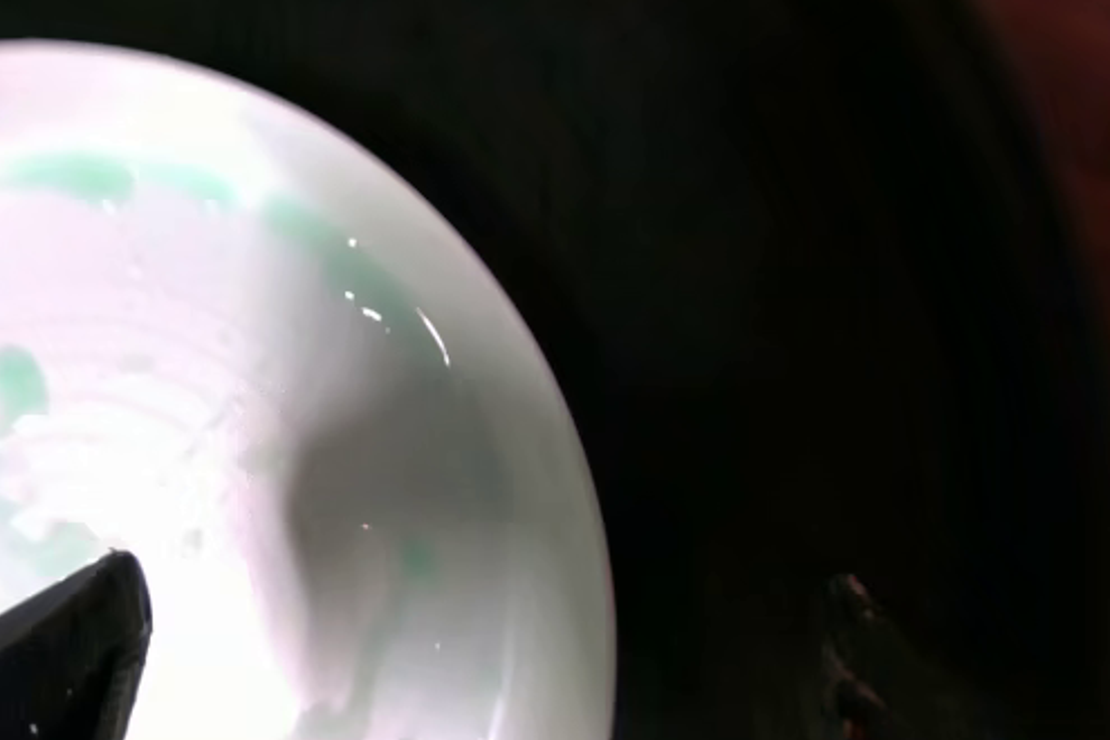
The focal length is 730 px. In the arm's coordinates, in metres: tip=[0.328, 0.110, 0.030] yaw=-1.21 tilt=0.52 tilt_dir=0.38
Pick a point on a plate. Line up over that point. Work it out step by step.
Plate: pixel (193, 285)
Where the gripper would land: (456, 567)
Error right in the image ≈ -0.048 m
Error up in the image ≈ 0.049 m
Image right, in the arm's axes = (cos(yaw), sin(yaw)) = (cos(-1.21), sin(-1.21)) = (0.353, -0.936)
Image up, in the arm's axes = (-sin(yaw), cos(yaw)) = (0.936, 0.353)
Move = error right · image right + error up · image up = -0.048 · (0.353, -0.936) + 0.049 · (0.936, 0.353) = (0.029, 0.062) m
New position = tip + move = (0.328, 0.110) + (0.029, 0.062) = (0.357, 0.172) m
Length of the move = √(0.029² + 0.062²) = 0.068 m
Lined up to begin with (within 0.02 m)? 0.068 ≥ 0.02, so no
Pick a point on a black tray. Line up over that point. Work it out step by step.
Black tray: pixel (821, 285)
Where the gripper would land: (456, 567)
Error right in the image ≈ 0.067 m
Error up in the image ≈ 0.051 m
Image right, in the arm's axes = (cos(yaw), sin(yaw)) = (cos(-1.21), sin(-1.21)) = (0.353, -0.936)
Image up, in the arm's axes = (-sin(yaw), cos(yaw)) = (0.936, 0.353)
Move = error right · image right + error up · image up = 0.067 · (0.353, -0.936) + 0.051 · (0.936, 0.353) = (0.071, -0.045) m
New position = tip + move = (0.328, 0.110) + (0.071, -0.045) = (0.399, 0.065) m
Length of the move = √(0.071² + (-0.045)²) = 0.084 m
Lined up to begin with (within 0.02 m)? 0.084 ≥ 0.02, so no
